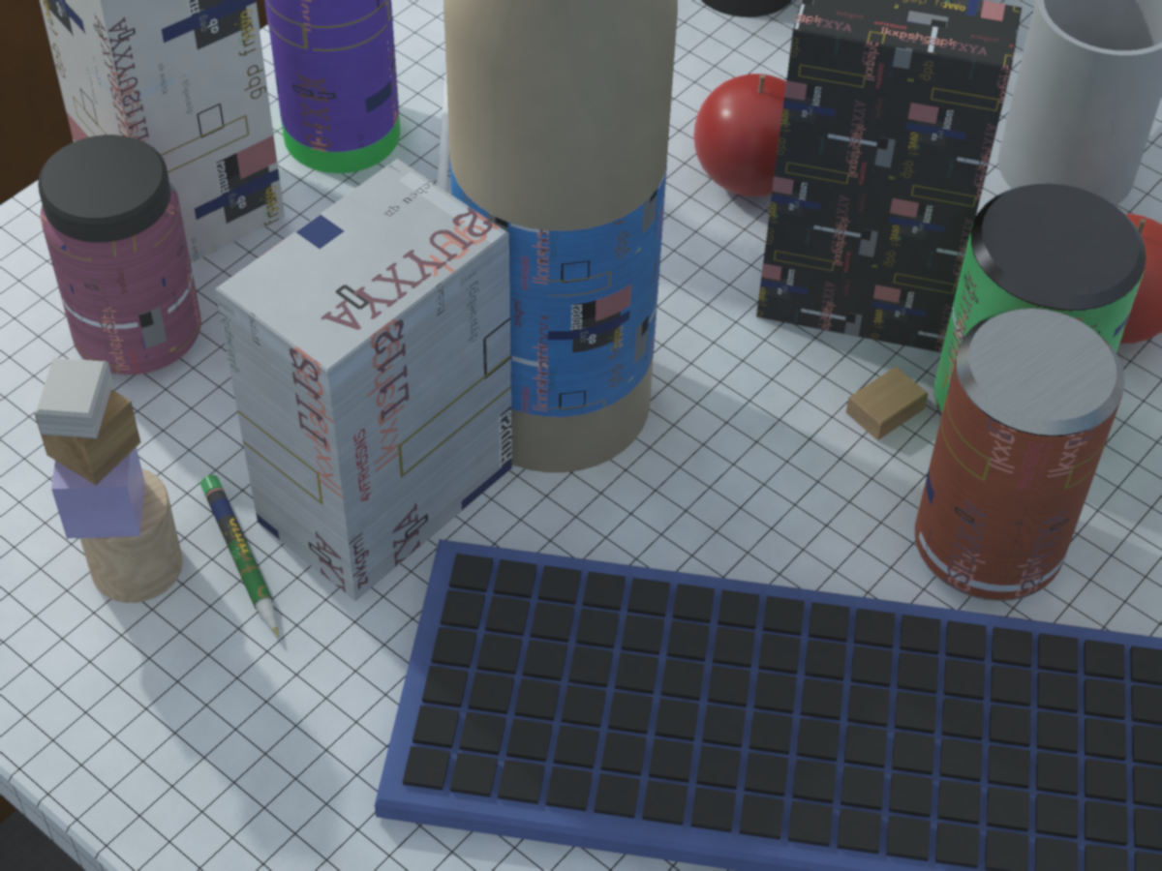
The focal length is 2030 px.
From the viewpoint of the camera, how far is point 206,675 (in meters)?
0.843

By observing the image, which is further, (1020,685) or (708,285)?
(708,285)

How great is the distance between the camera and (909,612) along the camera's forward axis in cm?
85.3

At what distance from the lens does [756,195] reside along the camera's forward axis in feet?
3.312

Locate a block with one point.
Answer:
[886, 403]

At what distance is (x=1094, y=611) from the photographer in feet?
2.859

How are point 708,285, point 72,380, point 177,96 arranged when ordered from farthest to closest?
point 708,285
point 177,96
point 72,380

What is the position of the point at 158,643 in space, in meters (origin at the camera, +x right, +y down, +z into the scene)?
(-0.178, 0.087, 0.853)

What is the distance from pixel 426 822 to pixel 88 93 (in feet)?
1.226

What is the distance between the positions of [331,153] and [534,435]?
0.711ft

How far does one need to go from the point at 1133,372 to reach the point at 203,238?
0.449 m

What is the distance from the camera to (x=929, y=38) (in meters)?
0.833

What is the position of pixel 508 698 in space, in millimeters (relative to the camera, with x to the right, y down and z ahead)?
(-29, 106, 819)

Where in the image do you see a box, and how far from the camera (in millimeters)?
[883, 163], 879 millimeters

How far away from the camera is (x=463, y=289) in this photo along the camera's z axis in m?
0.792

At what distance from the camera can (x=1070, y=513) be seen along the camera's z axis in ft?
2.727

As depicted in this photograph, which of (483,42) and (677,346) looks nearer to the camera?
(483,42)

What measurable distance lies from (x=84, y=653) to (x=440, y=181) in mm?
311

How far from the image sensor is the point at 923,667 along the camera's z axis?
0.832 meters
